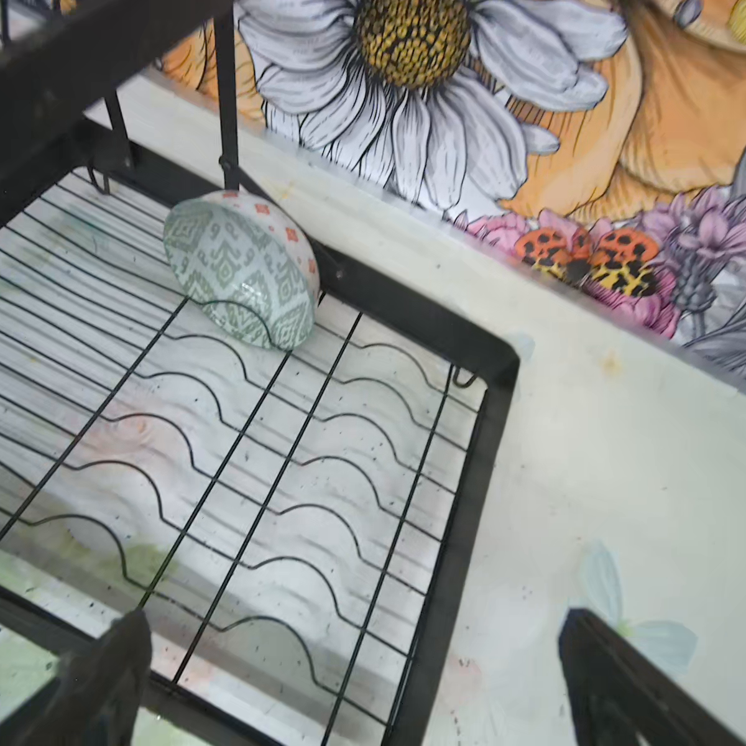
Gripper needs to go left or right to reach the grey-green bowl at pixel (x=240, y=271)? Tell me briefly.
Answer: Left!
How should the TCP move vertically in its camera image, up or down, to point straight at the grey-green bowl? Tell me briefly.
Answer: It's up.
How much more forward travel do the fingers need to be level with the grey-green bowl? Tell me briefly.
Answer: Close to 11.2 inches.
